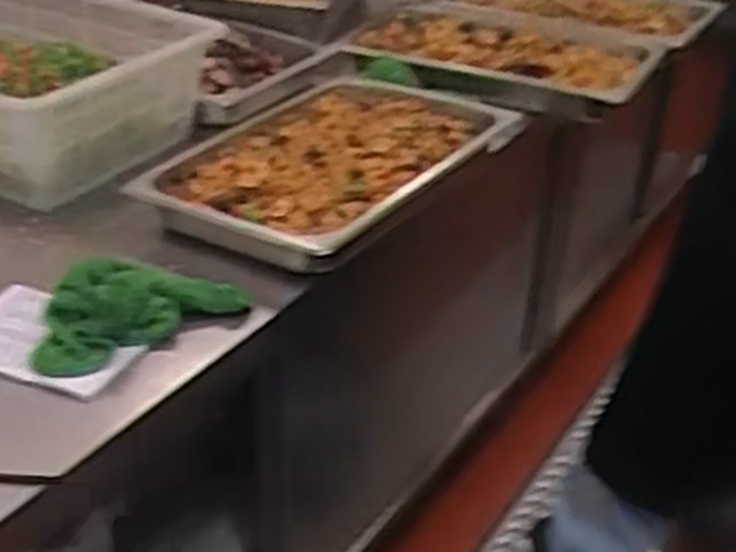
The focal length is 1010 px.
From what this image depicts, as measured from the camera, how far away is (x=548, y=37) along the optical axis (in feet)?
5.480

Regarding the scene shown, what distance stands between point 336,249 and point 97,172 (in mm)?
351

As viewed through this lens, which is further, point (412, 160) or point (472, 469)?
point (472, 469)

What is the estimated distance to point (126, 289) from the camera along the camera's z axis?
42.67 inches

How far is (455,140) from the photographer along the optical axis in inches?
55.43

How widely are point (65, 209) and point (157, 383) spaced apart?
410mm

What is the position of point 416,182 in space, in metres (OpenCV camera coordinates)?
(0.061, -0.118, 1.284)

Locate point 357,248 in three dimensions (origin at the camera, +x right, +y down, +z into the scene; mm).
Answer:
(-12, -32, 1185)

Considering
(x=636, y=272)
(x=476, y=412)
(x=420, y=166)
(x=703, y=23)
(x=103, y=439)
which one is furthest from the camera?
(x=636, y=272)

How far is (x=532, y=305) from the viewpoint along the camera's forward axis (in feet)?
7.045

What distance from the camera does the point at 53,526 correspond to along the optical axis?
0.935 m

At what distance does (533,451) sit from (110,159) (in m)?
1.111

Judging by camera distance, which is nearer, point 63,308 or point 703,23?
point 63,308

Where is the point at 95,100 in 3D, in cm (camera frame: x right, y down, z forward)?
(-34.6, -22.1, 127.7)

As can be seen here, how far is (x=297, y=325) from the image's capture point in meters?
1.145

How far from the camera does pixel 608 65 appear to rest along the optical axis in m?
1.696

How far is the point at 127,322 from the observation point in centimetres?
106.0

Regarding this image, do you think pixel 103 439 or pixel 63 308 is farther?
pixel 63 308

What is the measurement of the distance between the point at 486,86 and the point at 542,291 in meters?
0.679

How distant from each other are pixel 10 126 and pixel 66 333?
0.321m

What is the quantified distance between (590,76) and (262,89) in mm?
546

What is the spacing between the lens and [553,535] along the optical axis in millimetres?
1740

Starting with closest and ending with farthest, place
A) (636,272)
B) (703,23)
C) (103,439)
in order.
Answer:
(103,439), (703,23), (636,272)
